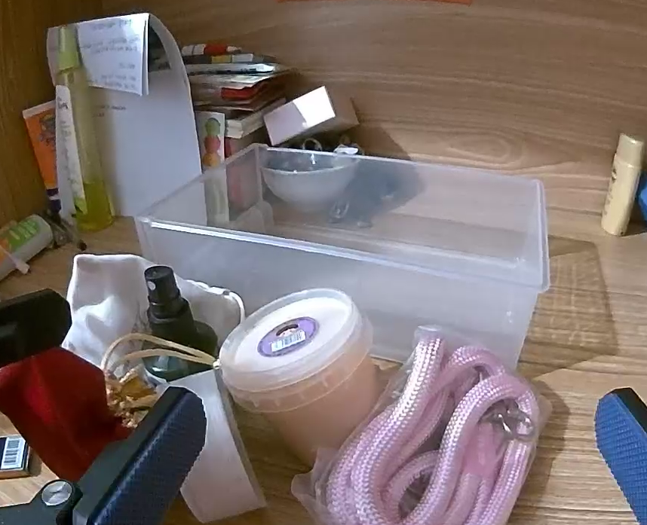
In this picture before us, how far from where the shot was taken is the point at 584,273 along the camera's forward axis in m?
0.348

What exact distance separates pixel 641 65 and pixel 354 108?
0.307m

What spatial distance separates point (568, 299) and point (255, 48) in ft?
1.356

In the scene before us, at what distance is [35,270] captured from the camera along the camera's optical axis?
15.67 inches

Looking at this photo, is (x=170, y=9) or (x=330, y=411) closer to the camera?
(x=330, y=411)

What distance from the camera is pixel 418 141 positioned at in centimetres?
47.8

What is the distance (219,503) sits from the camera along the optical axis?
6.50 inches

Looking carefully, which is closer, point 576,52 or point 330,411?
point 330,411

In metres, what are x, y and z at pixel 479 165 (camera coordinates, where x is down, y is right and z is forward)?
(-0.104, 0.163, 0.467)

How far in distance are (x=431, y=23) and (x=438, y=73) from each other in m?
0.053

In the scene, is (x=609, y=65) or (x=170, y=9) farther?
(x=170, y=9)

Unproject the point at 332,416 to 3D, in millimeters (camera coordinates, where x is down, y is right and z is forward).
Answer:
(63, 2, 184)

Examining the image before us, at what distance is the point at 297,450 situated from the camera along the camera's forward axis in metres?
0.200

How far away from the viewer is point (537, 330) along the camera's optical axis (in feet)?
0.964

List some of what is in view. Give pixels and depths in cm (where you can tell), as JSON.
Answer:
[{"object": "clear bin", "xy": [527, 245]}, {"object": "bagged pink rope", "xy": [433, 479]}, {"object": "lidded tub", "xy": [305, 366], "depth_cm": 17.9}]

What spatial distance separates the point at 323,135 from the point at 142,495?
1.365 ft

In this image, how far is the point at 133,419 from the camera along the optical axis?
0.517 ft

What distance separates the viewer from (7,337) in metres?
0.112
